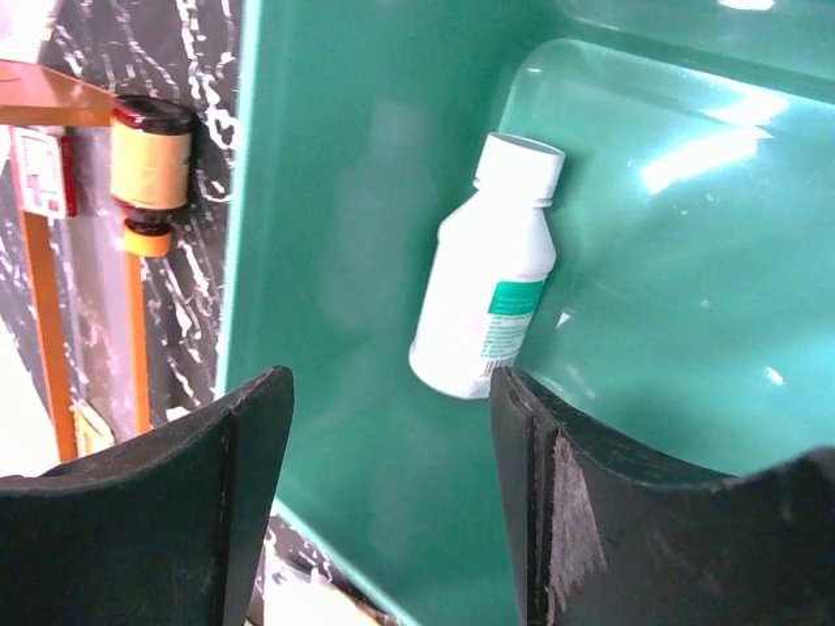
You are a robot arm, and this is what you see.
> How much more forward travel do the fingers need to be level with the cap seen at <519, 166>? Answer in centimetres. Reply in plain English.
Looks like 7 centimetres.
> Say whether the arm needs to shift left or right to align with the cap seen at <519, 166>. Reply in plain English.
That's right.
